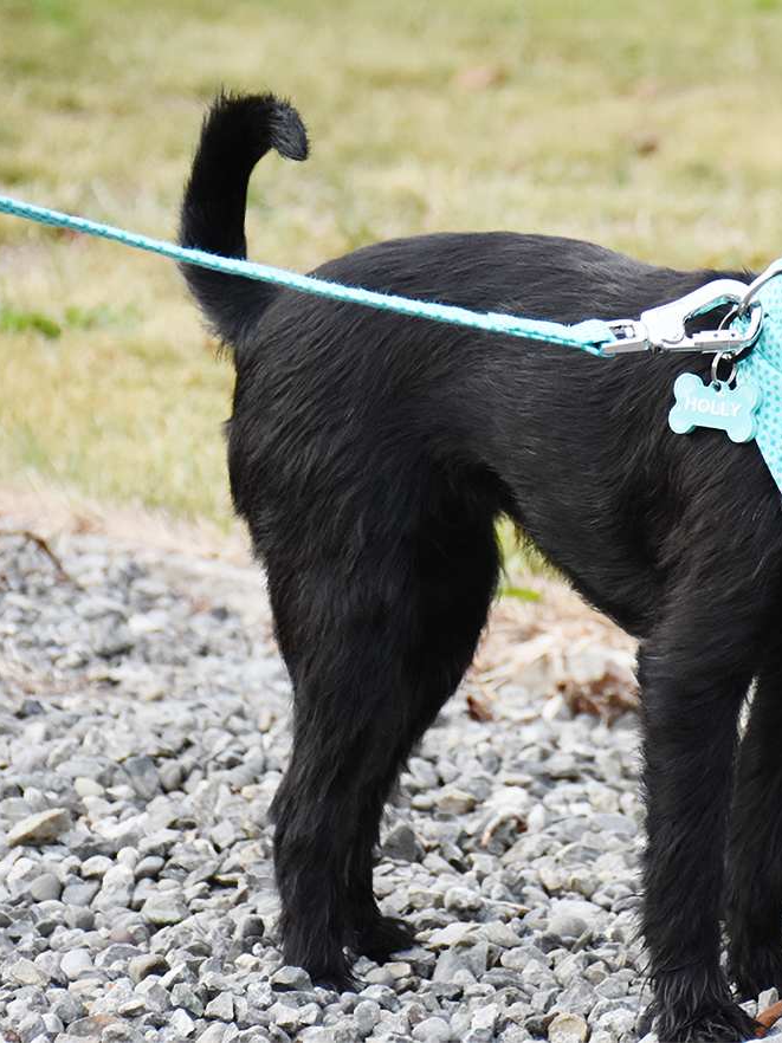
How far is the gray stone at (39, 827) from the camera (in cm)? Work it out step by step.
Endpoints: (7, 839), (71, 819)
Physical span ≈ 15.2 cm
Apparent span = √((71 − 7)² + (839 − 819)²) = 67 px
Focal length ≈ 1520 px
Distance = focal length × physical span / apparent span = 1520 × 15.2 / 67 = 344.8 cm
